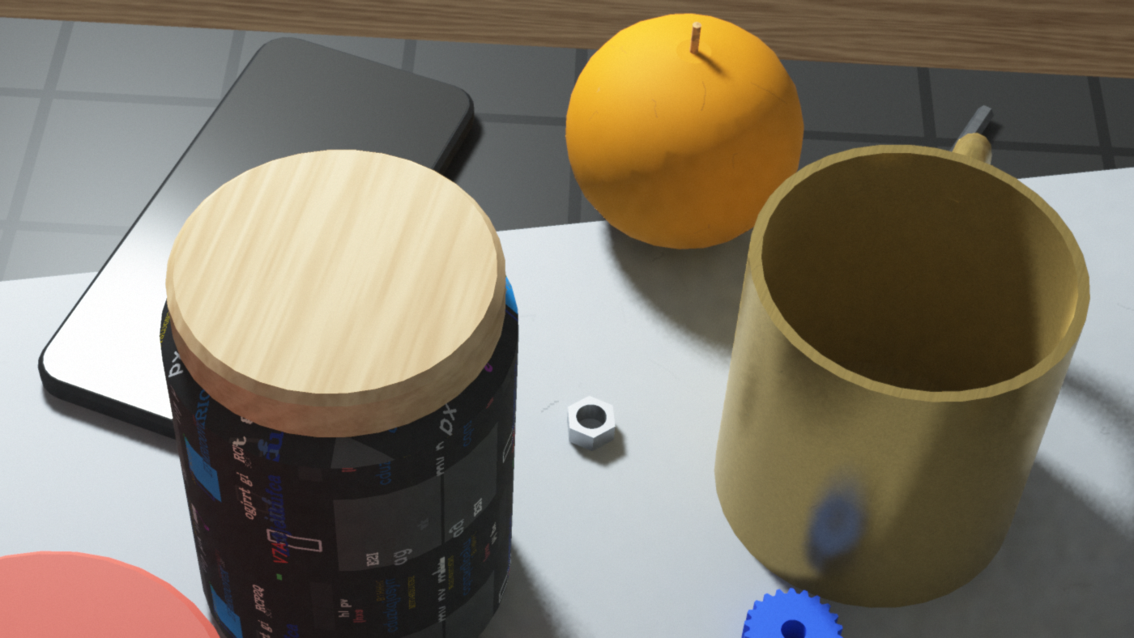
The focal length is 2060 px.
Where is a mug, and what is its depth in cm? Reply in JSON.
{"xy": [903, 314], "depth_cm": 58.5}
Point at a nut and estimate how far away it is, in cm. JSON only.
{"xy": [594, 412], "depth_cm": 58.9}
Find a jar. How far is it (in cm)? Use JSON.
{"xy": [344, 400], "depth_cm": 43.8}
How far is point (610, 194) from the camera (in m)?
0.602
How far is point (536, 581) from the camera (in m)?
0.556
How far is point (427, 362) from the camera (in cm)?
44.5
